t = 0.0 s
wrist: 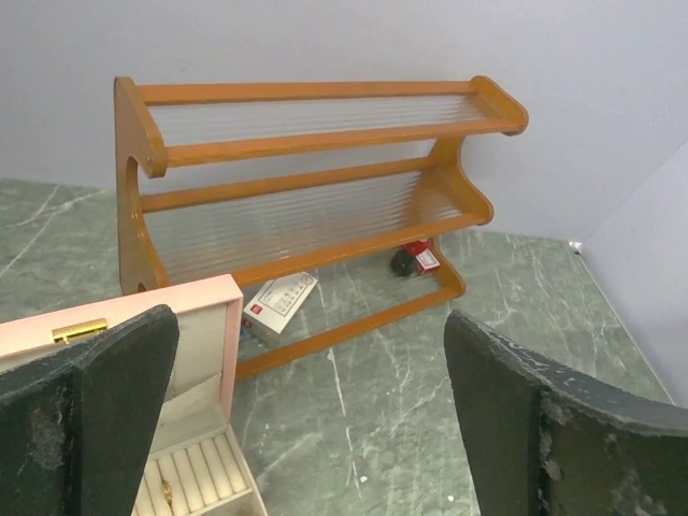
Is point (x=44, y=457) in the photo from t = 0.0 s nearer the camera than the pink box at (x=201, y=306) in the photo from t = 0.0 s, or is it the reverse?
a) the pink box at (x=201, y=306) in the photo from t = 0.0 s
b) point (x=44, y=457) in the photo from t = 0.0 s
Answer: b)
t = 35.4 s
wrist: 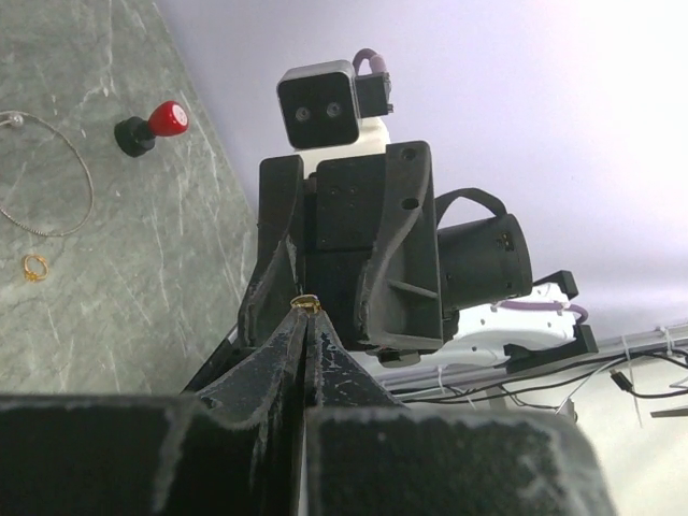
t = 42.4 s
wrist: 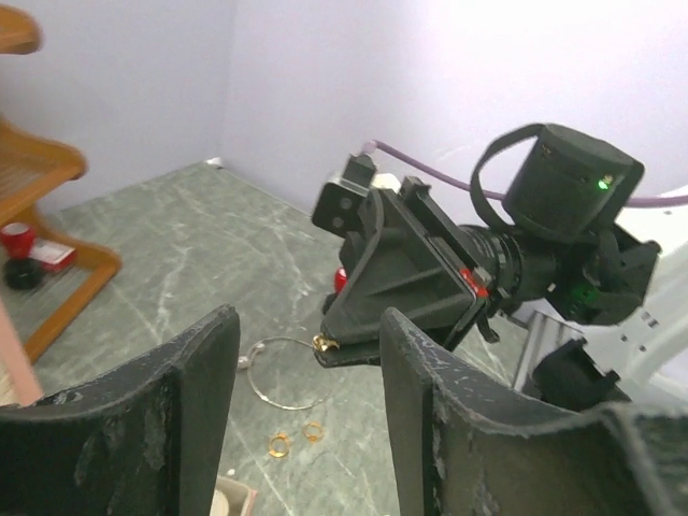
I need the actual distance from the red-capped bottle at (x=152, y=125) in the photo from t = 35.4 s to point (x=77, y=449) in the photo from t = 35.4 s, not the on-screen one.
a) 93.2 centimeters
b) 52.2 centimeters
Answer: b)
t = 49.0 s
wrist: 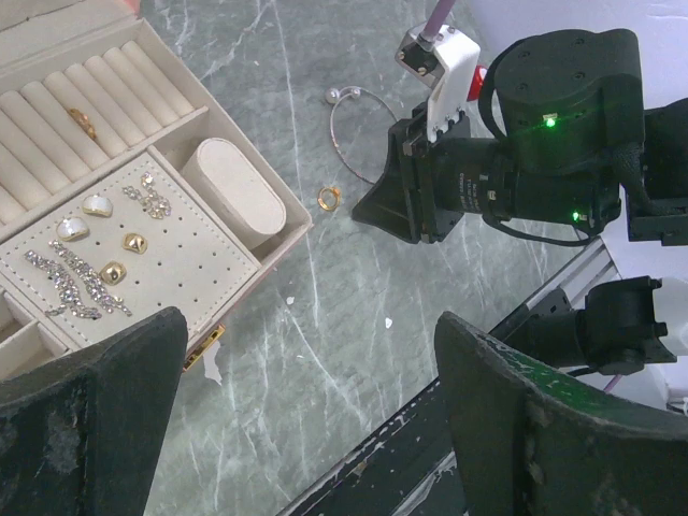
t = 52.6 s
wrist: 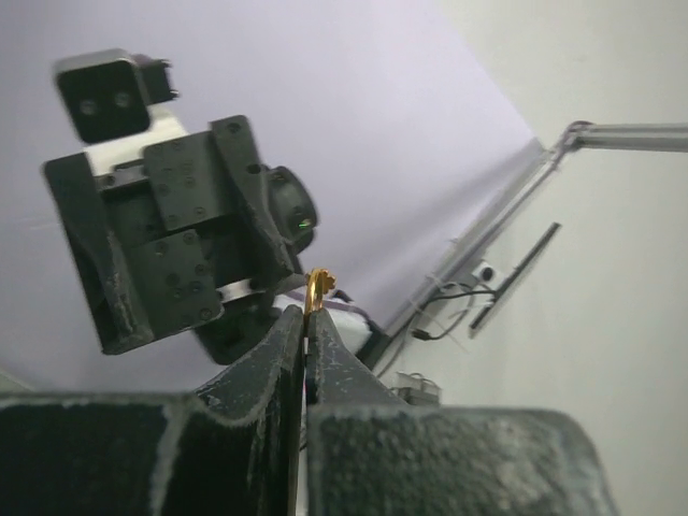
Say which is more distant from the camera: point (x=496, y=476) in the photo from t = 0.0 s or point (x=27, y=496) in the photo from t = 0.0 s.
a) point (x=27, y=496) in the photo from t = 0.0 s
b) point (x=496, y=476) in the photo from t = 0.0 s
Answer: b)
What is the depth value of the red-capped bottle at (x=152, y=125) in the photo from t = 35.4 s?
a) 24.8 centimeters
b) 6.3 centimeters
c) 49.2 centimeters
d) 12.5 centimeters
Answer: c)
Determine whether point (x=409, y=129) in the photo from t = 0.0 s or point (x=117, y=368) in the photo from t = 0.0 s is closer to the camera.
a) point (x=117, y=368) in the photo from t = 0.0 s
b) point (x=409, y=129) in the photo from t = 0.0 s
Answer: a)
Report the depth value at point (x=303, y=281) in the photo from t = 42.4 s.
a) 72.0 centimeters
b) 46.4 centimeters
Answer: a)
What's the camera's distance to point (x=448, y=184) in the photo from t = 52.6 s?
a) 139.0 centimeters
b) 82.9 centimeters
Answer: b)
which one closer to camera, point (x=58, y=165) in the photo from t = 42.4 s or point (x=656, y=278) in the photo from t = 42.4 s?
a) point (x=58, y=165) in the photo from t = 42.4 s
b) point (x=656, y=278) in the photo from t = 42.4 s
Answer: b)
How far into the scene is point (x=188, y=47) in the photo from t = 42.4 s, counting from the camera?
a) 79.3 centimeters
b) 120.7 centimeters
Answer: a)
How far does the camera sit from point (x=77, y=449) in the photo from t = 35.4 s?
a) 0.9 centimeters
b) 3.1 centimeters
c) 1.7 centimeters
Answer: b)
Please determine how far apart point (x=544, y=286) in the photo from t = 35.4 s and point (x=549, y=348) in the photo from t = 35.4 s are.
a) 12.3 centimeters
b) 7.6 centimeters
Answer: b)
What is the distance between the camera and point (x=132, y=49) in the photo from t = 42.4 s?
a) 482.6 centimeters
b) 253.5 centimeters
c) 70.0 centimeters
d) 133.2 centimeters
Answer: c)
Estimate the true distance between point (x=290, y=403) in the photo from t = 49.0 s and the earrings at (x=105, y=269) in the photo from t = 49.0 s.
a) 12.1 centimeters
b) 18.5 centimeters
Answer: b)
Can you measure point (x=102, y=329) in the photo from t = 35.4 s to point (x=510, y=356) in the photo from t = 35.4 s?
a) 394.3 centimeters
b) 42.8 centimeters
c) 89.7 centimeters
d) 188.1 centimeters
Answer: b)
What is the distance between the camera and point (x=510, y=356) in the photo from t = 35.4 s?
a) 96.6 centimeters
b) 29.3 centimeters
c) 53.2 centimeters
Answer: c)
